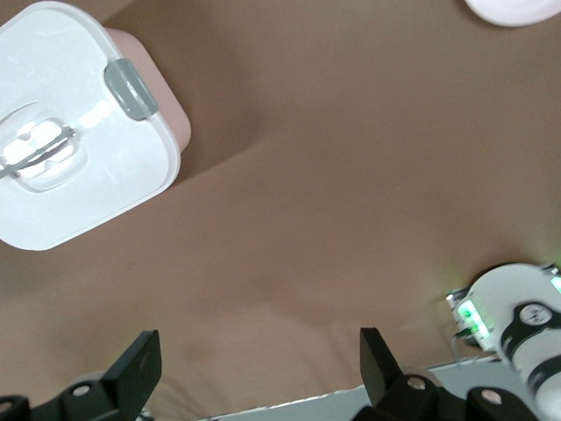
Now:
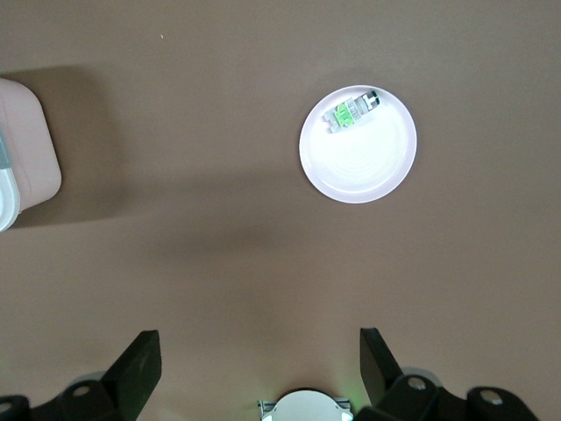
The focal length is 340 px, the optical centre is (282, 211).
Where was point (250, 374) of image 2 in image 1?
[434, 266]
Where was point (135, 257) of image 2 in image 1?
[285, 180]
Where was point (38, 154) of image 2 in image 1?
[165, 98]
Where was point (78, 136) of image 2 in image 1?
[190, 68]
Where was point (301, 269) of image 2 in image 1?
[475, 133]
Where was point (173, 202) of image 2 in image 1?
[311, 104]
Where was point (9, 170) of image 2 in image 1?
[158, 114]
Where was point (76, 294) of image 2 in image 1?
[237, 237]
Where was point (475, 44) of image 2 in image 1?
out of view
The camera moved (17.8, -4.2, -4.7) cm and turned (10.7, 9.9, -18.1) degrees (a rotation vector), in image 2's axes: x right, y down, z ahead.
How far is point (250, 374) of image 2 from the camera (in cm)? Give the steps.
In image 1: (434, 266)
Lens distortion: small
Without the rotation = (434, 266) rotated by (-10.7, -9.9, 18.1) degrees = (341, 365)
Shift in x = 341 - 250 = 91 px
Pixels from centre = 341 - 282 = 59 px
Depth = (focal length * move right - pixels from centre * move ahead) / shift = (340 * 17.8 - 59 * (-4.7)) / 91 = (6052 - (-277.3)) / 91 = 6329.3 / 91 = 69.6 cm
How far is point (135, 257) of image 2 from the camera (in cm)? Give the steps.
In image 1: (285, 180)
Lens distortion: small
Without the rotation = (285, 180) rotated by (-10.7, -9.9, 18.1) degrees = (226, 236)
Shift in x = 226 - 135 = 91 px
Pixels from centre = 226 - 282 = -56 px
Depth = (focal length * move right - pixels from centre * move ahead) / shift = (340 * 17.8 - (-56) * (-4.7)) / 91 = (6052 - 263.2) / 91 = 5788.8 / 91 = 63.6 cm
